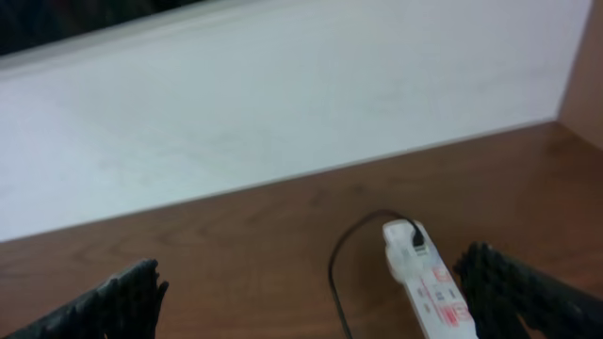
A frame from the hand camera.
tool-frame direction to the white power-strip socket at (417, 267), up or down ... down
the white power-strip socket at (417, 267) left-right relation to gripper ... right
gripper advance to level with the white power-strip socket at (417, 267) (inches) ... 10
